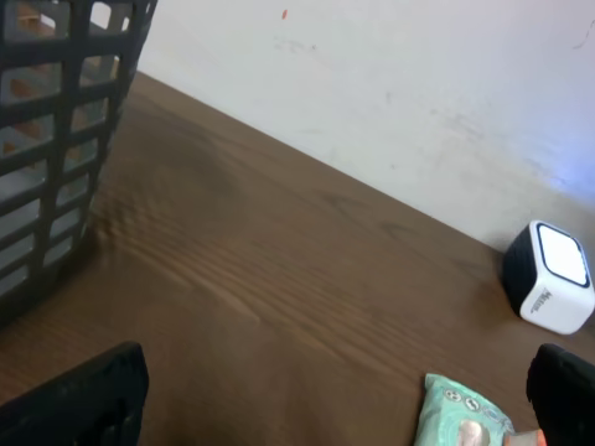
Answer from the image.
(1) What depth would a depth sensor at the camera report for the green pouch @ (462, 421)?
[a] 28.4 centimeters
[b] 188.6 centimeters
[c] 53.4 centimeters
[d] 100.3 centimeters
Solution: [a] 28.4 centimeters
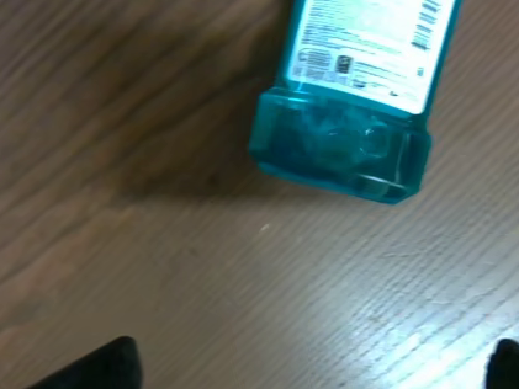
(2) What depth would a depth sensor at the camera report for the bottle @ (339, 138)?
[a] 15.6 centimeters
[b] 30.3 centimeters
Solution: [a] 15.6 centimeters
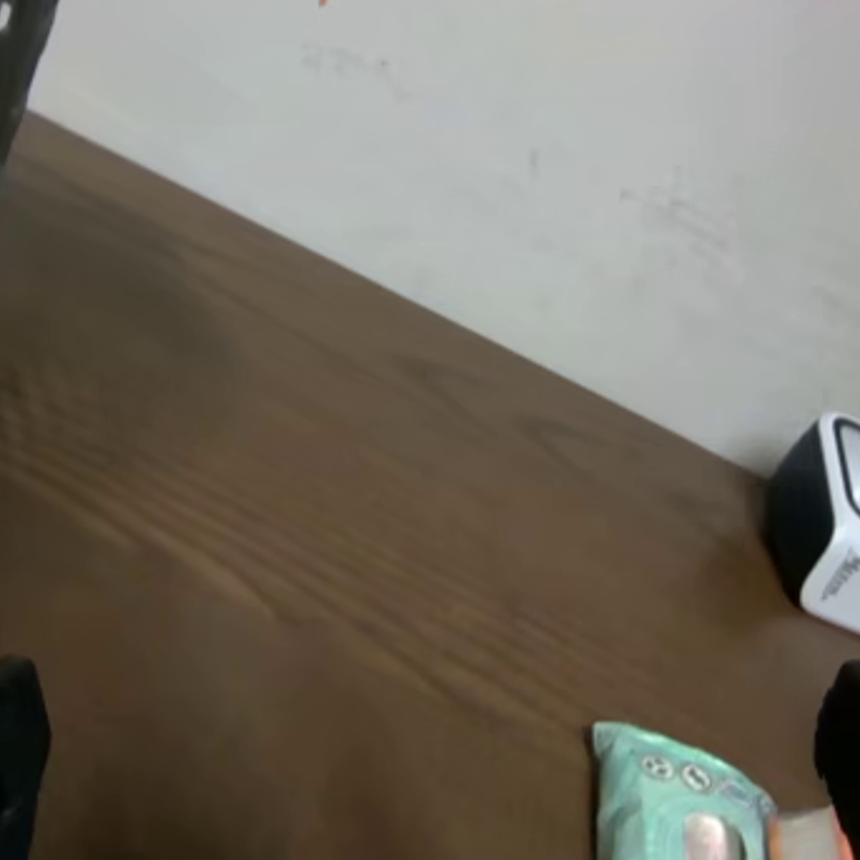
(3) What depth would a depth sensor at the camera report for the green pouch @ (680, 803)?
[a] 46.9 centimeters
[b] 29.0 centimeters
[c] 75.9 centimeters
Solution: [b] 29.0 centimeters
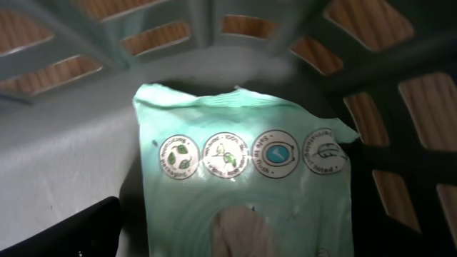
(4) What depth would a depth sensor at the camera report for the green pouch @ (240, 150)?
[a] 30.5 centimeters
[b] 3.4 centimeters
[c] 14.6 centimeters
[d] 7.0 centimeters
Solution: [d] 7.0 centimeters
